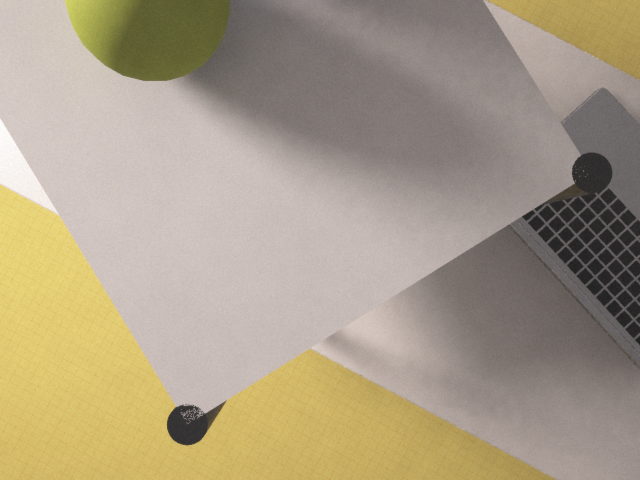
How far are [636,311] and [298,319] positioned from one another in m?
0.719

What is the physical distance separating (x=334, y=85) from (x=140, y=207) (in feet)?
0.313

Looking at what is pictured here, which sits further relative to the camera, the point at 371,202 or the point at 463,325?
the point at 463,325

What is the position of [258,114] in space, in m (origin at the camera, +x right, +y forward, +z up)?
(-0.026, 0.263, 0.052)

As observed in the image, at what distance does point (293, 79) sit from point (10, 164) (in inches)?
28.27

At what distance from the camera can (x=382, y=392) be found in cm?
162.1

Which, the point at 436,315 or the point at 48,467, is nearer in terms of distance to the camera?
the point at 436,315

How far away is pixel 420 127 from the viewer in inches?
10.37

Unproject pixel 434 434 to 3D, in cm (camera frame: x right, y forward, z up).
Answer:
(29.3, 161.8, -49.7)

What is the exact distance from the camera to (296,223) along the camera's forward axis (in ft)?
0.861

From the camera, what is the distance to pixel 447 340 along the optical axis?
0.849 meters

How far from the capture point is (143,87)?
26.4cm

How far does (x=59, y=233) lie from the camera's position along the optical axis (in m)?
1.630

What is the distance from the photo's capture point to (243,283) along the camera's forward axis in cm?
26.2

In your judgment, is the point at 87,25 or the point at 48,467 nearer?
the point at 87,25

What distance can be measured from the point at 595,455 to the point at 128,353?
115.9 centimetres

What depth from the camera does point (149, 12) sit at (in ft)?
0.697

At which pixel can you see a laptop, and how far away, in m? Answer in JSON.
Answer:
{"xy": [597, 225], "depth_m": 0.840}
